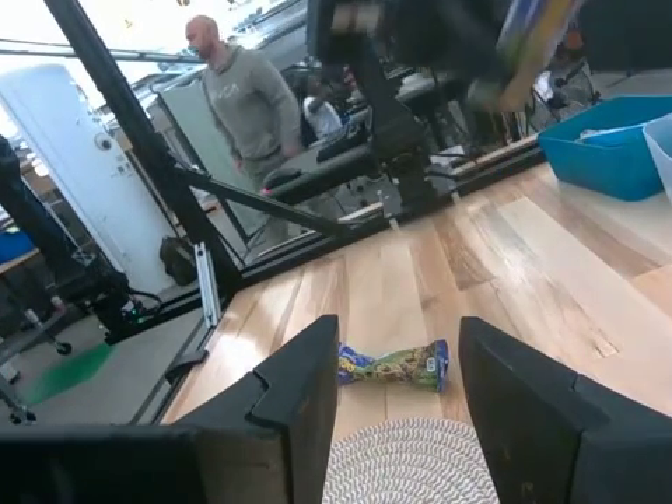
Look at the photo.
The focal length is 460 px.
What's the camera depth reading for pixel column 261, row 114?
221.1 centimetres.
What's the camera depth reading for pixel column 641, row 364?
28.7 centimetres.
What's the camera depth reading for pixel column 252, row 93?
217.7 centimetres.
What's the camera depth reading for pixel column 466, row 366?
9.8 centimetres.
